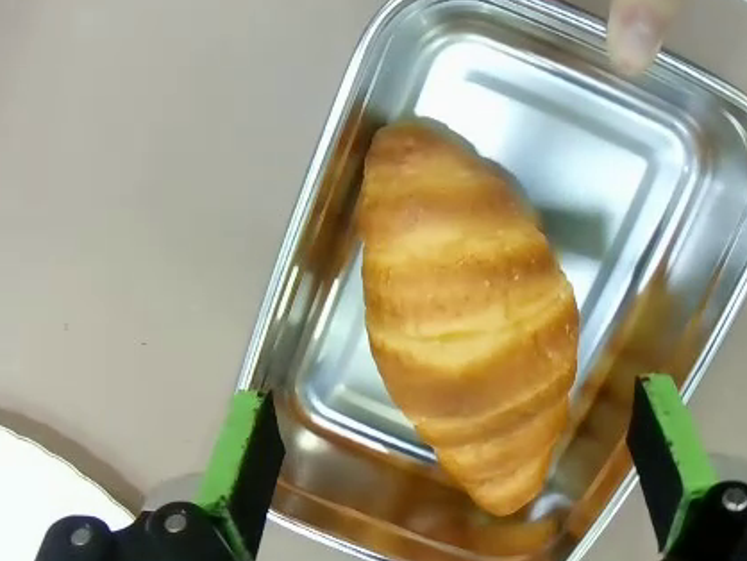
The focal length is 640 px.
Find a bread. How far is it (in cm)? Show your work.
Location: (469, 299)
Edges: (375, 356), (558, 265)
Apparent size = √((558 − 375)² + (356 − 265)²) = 204 px
Actual size ≈ 6.5 cm
Depth = focal length × actual size ÷ apparent size = 640 × 6.5 ÷ 204 = 20.4 cm
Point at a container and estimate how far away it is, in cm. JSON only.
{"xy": [653, 177], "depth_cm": 21.6}
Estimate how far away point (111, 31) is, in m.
0.224
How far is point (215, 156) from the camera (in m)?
0.232
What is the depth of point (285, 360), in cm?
21.9
